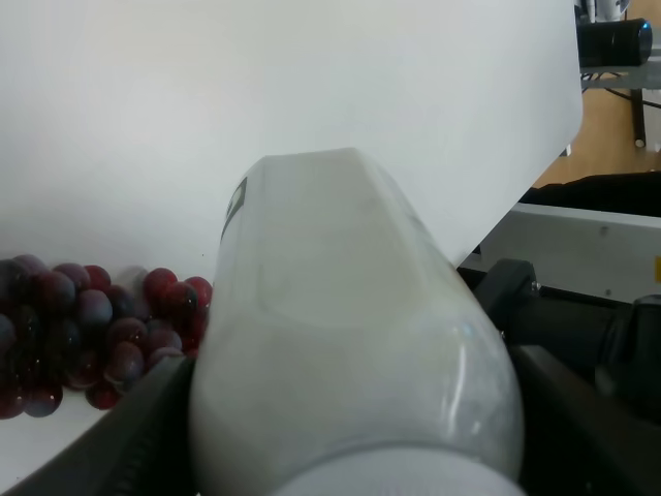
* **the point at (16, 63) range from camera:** 28.2 cm
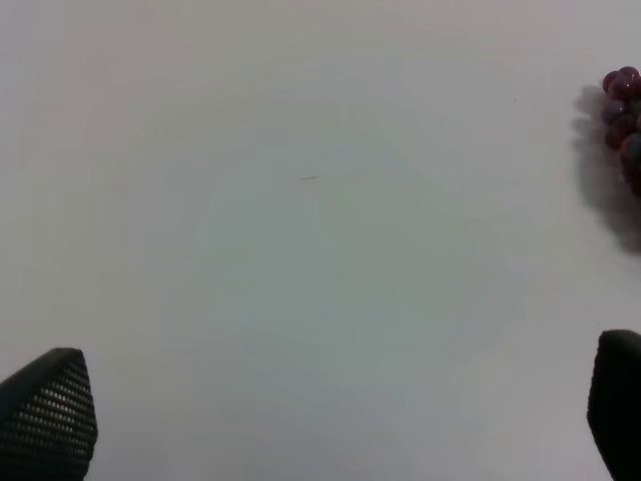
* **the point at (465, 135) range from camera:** 47.9 cm
